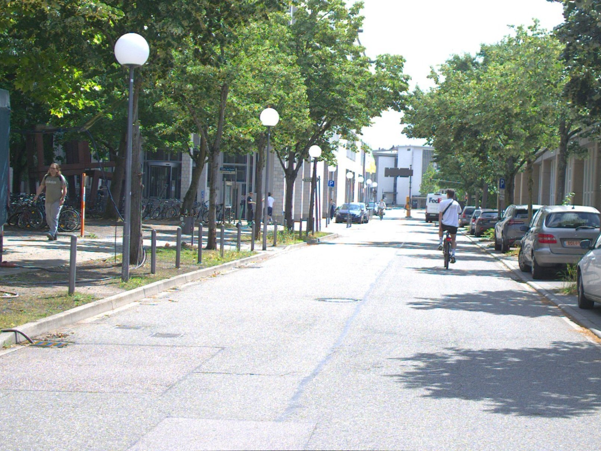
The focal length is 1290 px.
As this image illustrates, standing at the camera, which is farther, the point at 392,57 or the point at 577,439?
the point at 392,57

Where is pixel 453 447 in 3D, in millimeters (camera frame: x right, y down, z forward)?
(1007, 1454, 8504)

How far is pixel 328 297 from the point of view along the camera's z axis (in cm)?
2093

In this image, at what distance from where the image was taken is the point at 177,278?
22.2m

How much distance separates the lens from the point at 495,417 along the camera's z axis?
9.74 m

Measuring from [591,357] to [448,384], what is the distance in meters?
3.05

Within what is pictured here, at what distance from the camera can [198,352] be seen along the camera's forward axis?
13.4m

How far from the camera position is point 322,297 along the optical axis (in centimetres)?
2102

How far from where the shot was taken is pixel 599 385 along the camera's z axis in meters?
11.7

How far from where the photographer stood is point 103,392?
34.7ft

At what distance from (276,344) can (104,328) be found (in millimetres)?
2333

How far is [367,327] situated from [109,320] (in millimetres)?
3287

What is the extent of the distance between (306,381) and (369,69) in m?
40.6

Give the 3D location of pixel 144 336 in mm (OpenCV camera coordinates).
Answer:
(-1792, 1265, 14726)

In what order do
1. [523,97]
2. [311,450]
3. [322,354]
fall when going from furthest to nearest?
[523,97] > [322,354] > [311,450]

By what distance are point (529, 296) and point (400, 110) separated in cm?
3073

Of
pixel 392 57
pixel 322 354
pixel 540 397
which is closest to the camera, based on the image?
pixel 540 397

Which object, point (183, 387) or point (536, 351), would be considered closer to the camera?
point (183, 387)

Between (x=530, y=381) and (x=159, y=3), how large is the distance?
12137mm

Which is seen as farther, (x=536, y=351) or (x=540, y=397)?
(x=536, y=351)

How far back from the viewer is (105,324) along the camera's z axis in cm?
1596

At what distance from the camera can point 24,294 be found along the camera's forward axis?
1748cm

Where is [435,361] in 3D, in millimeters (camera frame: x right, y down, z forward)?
(1378, 1380, 13173)
